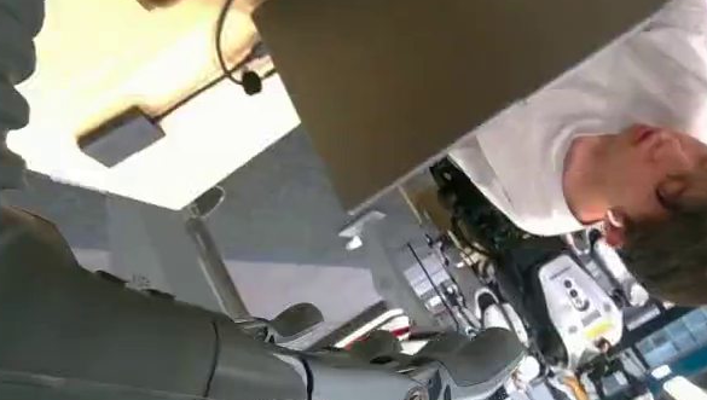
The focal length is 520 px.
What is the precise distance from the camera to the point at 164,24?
45.6 centimetres

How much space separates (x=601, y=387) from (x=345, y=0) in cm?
199.0

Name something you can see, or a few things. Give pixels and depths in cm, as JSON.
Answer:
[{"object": "dark block", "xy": [119, 135], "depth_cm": 52.6}]

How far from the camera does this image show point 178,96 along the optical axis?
54.5cm

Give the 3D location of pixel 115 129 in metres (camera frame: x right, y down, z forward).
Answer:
(-0.230, -0.068, 0.520)

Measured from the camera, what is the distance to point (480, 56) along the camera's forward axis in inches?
13.51

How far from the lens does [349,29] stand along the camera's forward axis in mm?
411

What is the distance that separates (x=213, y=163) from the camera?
0.680 m

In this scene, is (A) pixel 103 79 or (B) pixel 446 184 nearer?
(A) pixel 103 79

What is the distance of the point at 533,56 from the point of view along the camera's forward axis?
32.4 cm

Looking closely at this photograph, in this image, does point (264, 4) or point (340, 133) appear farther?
point (264, 4)

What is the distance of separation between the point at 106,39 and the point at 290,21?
0.493 ft

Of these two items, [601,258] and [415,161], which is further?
[601,258]

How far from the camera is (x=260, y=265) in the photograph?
11.599 ft

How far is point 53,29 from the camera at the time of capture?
1.332ft

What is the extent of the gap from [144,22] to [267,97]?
192mm

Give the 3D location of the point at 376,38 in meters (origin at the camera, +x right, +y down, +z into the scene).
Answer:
(0.018, -0.121, 0.394)

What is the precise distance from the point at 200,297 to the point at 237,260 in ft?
5.442
